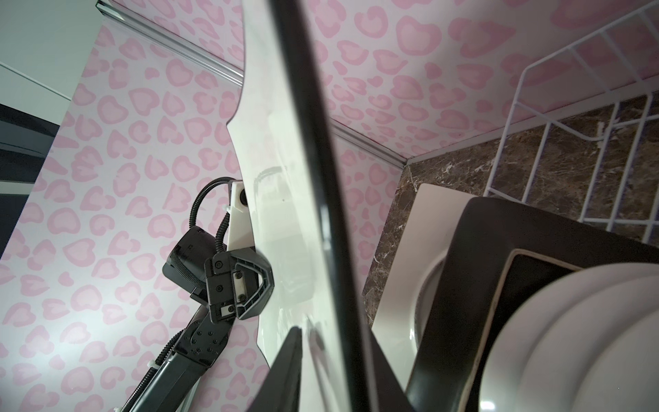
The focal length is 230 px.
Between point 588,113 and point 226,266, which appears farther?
point 588,113

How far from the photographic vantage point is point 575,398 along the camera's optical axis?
118mm

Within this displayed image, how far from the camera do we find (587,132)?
1.036 ft

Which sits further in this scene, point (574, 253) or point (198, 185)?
point (198, 185)

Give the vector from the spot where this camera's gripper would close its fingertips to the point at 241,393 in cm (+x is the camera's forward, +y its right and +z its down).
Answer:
(61.9, -26.7, 49.3)

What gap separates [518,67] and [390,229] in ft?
1.516

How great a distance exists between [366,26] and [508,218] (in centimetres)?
37.3

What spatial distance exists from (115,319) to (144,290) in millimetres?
100

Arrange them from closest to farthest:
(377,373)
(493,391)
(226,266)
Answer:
1. (377,373)
2. (493,391)
3. (226,266)

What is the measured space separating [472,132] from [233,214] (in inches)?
21.27

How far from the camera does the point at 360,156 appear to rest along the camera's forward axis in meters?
0.800

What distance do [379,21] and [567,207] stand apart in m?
0.374

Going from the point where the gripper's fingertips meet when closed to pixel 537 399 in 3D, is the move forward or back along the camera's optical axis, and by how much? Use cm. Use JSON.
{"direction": "forward", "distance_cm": 3.7}

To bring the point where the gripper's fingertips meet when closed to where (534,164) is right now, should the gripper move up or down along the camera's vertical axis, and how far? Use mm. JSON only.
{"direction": "up", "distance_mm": 110}

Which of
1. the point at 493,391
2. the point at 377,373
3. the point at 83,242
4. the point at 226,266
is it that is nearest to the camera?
the point at 377,373

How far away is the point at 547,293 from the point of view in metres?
0.152

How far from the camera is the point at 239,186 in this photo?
10.11 inches

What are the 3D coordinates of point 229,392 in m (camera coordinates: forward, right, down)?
(0.705, -0.302, 0.535)

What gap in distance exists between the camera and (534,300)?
0.154m

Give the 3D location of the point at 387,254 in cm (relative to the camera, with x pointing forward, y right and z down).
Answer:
(67.6, 17.6, 13.0)

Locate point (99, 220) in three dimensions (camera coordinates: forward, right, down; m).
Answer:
(0.633, -0.628, 0.034)

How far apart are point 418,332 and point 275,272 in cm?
14.4

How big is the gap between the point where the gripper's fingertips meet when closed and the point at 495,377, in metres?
0.137

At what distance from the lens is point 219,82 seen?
2.271 ft

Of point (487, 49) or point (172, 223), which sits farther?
point (172, 223)

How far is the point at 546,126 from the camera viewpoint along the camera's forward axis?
1.219 ft

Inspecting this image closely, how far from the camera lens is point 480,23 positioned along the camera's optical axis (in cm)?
31.5
